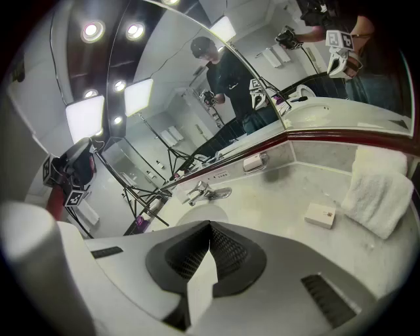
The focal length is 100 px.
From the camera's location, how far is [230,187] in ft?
1.654

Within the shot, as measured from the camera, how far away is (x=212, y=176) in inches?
23.38

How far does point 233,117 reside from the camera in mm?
2203

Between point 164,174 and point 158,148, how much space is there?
50.0 cm

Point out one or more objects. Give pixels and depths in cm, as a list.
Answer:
- faucet (206, 192): 52.0 cm

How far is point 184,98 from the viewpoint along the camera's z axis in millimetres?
1702

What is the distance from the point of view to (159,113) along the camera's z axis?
73.48 inches

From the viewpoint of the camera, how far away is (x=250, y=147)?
1.230 ft

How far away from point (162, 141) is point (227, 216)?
41.93 inches

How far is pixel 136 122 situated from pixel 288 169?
7.390 feet

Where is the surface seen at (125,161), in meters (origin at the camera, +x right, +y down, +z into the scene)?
(-1.405, -0.144, 1.314)

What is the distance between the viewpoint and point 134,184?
137.0 centimetres

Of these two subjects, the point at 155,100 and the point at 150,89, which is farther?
the point at 155,100

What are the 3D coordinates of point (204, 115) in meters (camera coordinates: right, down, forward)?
(-0.133, -1.188, 2.011)

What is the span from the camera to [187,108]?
1.813 m

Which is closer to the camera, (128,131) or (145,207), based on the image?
(145,207)

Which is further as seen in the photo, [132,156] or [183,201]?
[132,156]

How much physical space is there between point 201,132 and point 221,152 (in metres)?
1.201
